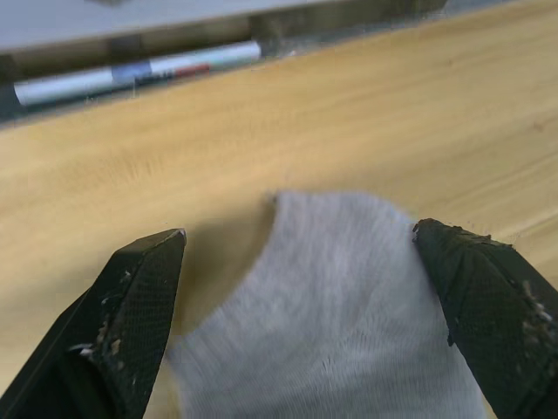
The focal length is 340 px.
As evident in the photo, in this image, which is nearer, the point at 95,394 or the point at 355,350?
the point at 95,394

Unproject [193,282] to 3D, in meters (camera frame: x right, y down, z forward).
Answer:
(-0.024, 0.022, 0.099)

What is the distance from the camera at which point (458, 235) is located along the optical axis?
8.4cm

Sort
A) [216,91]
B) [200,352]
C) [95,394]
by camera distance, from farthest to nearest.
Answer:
[216,91]
[200,352]
[95,394]

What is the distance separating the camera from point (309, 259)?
3.92 inches

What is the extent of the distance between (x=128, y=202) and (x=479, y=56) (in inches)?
6.15

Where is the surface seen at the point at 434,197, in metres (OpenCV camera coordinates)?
(0.056, -0.003, 0.121)

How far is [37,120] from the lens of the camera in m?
0.116

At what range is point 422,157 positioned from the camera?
5.02 inches

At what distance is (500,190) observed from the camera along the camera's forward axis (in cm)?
12.8

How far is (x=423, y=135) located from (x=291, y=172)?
5.6cm

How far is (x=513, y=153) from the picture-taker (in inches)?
5.28

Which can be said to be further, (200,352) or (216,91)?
(216,91)

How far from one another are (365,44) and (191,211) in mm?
101

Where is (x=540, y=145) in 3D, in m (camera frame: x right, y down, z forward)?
(0.107, -0.025, 0.137)

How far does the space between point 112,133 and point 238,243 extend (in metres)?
0.058

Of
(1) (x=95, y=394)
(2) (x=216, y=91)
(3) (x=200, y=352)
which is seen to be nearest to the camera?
(1) (x=95, y=394)

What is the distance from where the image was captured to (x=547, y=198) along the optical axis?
0.129 metres

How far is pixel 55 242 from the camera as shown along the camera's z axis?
0.339ft

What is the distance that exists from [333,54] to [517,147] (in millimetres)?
82

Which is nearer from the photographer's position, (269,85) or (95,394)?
(95,394)

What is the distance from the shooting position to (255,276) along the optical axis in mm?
97
